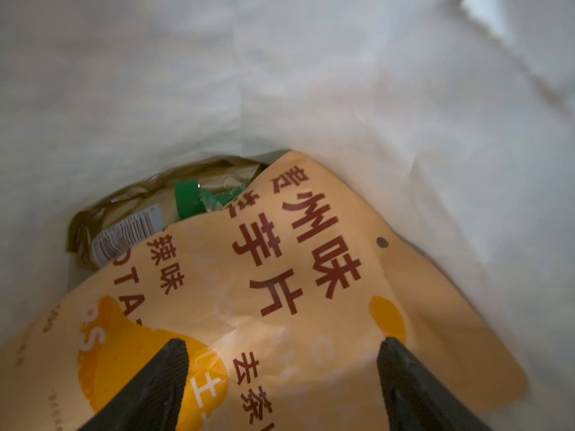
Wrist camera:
The estimated depth of the paper bag at pixel column 275, row 93 from the camera is 118 mm.
Measured from the camera, the surface at column 384, row 36 is 76 mm away.
The distance from the paper bag at pixel column 275, row 93 to the surface at column 323, row 358 is 132 mm.
Between the surface at column 153, row 165 and the surface at column 426, row 205, the nearer to the camera turns out to be the surface at column 426, row 205.
Relative to the camera, the surface at column 528, row 166 sits at a depth of 81 mm.
The distance between the camera and the surface at column 380, row 278 comes out to 136 mm.
The distance from the camera to the surface at column 323, row 358 is 132 mm.
Looking through the camera, the surface at column 357, row 230 is about 147 mm away.
